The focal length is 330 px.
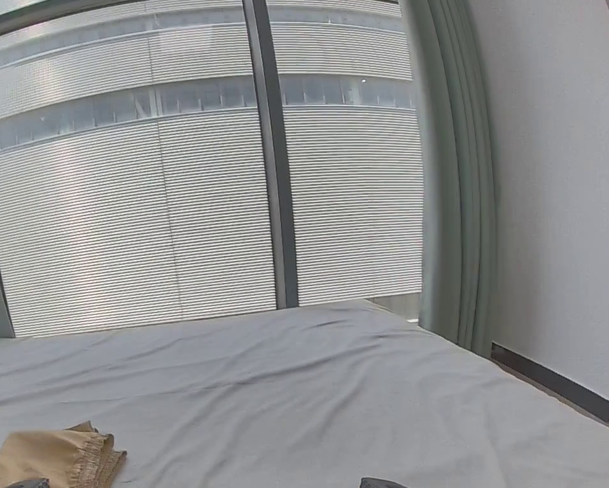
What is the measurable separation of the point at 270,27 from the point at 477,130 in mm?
1103

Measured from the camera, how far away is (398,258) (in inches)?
67.44

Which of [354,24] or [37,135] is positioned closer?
[37,135]

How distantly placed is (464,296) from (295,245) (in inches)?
35.59

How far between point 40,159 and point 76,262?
54.2 cm

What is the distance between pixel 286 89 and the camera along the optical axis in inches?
60.95

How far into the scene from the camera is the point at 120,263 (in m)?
1.376

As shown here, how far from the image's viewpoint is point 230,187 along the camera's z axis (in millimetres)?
1562

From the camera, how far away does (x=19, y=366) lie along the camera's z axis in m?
0.798

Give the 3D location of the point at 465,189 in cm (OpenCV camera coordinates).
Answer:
(79.5, -28.2, 166.9)

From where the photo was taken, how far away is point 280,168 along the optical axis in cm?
150.6

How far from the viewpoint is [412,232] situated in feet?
5.676

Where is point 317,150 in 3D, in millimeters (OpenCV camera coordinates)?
(67, -432, 1588)

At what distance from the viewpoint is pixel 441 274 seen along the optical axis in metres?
1.656

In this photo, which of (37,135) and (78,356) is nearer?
(78,356)

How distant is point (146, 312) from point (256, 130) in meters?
1.015

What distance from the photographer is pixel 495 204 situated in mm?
1718

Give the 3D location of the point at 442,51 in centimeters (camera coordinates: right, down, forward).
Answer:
(73.5, -97.0, 163.8)

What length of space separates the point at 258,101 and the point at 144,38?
640 mm

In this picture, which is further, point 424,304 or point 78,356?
point 424,304

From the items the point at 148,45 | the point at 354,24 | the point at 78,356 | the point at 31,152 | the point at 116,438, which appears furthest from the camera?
the point at 354,24

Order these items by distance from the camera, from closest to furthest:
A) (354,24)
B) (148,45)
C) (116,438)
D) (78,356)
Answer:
(116,438)
(78,356)
(148,45)
(354,24)

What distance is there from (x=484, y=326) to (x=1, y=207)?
2522 millimetres
